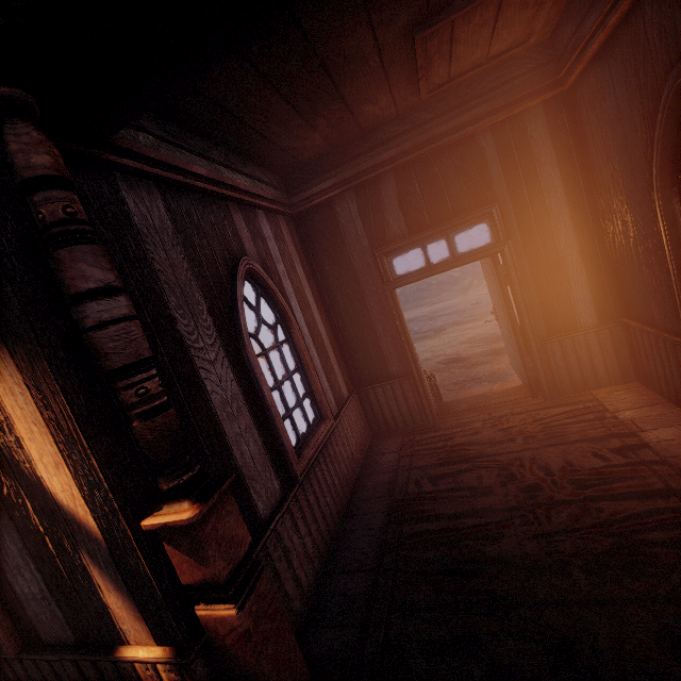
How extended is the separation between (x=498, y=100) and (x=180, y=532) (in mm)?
5338

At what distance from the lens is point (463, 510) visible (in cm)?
331

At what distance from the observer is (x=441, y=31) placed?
3.02 m

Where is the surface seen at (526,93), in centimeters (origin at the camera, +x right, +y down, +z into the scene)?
(222, -296, 407)

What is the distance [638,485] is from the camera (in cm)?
289

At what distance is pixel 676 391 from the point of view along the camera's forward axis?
366 centimetres

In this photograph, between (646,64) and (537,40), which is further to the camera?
(537,40)

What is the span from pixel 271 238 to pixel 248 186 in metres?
0.67

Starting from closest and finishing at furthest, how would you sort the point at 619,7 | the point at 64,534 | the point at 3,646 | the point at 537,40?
the point at 64,534
the point at 3,646
the point at 619,7
the point at 537,40

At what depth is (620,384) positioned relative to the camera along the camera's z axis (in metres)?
4.54

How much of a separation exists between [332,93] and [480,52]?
164cm

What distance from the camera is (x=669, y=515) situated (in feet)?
8.35

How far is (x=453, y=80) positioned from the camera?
393 cm

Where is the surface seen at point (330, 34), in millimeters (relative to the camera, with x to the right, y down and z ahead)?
(-80, -2409, 2682)

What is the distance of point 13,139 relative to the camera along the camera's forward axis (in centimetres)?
151

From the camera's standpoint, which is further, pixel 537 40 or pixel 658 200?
pixel 537 40

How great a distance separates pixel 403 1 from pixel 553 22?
87.8 inches

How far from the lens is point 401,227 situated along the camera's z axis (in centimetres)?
486

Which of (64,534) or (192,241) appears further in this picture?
(192,241)

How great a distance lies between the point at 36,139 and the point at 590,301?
5.49 m

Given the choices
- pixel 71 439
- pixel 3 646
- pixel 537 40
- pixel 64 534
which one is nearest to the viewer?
pixel 71 439

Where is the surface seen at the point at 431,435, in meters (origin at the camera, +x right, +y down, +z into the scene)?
(1.33, 1.39, 4.97)

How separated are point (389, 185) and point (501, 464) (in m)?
3.85
